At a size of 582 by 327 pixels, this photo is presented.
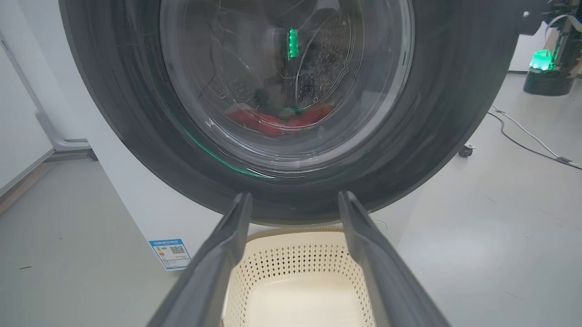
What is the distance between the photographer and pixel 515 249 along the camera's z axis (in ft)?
1.785

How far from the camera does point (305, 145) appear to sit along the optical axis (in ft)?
1.167

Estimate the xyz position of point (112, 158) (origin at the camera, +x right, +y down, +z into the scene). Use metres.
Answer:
(-0.254, 0.000, 0.313)

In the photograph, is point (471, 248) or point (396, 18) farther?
point (471, 248)

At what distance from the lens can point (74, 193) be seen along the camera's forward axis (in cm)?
70.3

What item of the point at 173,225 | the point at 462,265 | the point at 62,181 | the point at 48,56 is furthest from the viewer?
the point at 62,181

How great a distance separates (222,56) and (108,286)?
0.530 metres

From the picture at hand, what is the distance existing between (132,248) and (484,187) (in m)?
1.087

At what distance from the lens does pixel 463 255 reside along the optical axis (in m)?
0.530

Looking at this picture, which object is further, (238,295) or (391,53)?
(238,295)

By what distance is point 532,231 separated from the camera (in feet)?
1.942

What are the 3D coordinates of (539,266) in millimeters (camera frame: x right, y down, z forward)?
(595, 260, 501)

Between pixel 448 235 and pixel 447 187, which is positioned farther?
pixel 447 187

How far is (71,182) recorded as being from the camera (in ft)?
2.453

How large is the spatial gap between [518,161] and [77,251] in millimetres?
1545

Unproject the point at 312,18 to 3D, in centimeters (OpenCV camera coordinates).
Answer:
(2.9, -18.8, 29.8)

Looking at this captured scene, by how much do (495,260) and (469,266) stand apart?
8.1cm

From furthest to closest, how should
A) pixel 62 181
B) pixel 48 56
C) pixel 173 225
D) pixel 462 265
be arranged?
1. pixel 62 181
2. pixel 462 265
3. pixel 173 225
4. pixel 48 56

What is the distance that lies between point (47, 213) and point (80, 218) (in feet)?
0.396

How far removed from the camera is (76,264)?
0.500m

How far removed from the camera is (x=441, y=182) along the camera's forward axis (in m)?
0.778

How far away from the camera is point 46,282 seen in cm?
45.8

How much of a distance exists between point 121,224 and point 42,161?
1.956 feet
